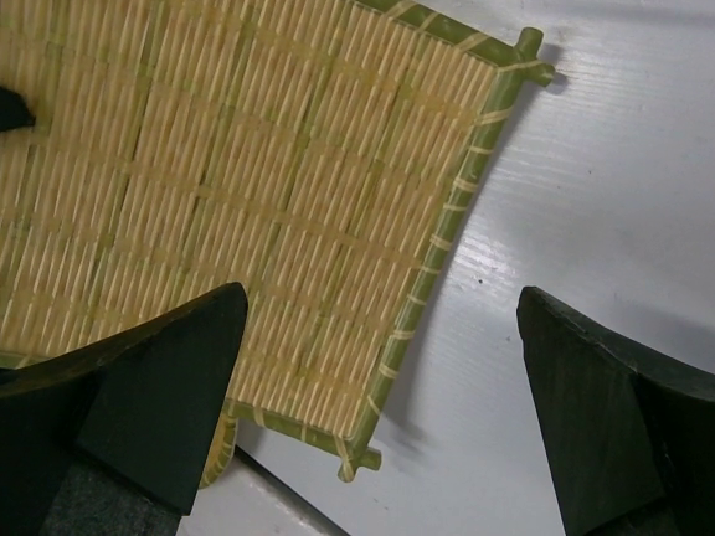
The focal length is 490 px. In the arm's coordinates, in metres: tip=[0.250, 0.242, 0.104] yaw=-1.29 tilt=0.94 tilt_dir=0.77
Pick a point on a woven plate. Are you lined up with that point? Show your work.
Woven plate: at (258, 119)
Where the gripper would land if lowered vertically: (493, 263)
Offset right in the picture ≈ -0.086 m
Offset up in the picture ≈ 0.064 m
Picture right, in the arm's axes = (cos(yaw), sin(yaw)) = (cos(-1.29), sin(-1.29)) = (0.277, -0.961)
Picture up, in the arm's axes = (-sin(yaw), cos(yaw)) = (0.961, 0.277)
Move = offset right × picture right + offset up × picture up = -0.086 × (0.277, -0.961) + 0.064 × (0.961, 0.277) = (0.038, 0.100) m
New position = tip + move = (0.250, 0.242) + (0.038, 0.100) = (0.288, 0.342) m
Distance to move = √(0.038² + 0.100²) = 0.107 m
Lined up (within 0.02 m)? 0.107 ≥ 0.02, so no
